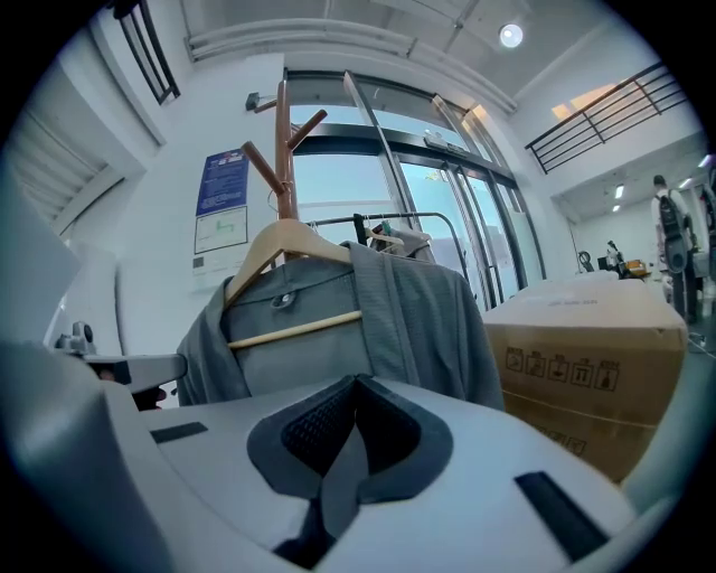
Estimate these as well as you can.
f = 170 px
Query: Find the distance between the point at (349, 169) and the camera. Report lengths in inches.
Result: About 50.4 inches.
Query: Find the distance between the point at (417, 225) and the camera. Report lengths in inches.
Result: About 50.2 inches.
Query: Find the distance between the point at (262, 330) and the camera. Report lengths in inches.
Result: About 7.5 inches.
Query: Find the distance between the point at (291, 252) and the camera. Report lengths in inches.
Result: About 8.3 inches.
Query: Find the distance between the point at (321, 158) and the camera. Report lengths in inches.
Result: About 48.4 inches.
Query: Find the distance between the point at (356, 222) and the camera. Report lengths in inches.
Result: About 31.8 inches.
